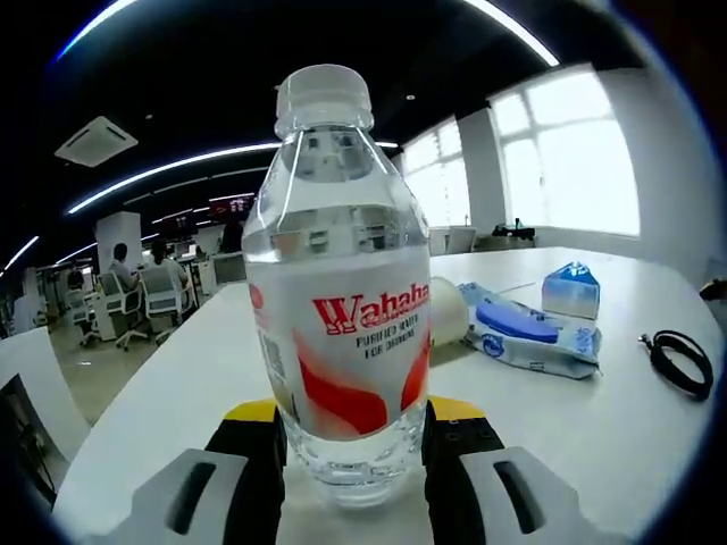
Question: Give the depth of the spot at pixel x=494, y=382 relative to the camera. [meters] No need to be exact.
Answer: 0.17

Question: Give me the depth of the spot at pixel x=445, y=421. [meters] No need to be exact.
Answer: 0.08

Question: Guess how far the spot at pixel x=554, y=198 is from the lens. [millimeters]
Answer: 1990

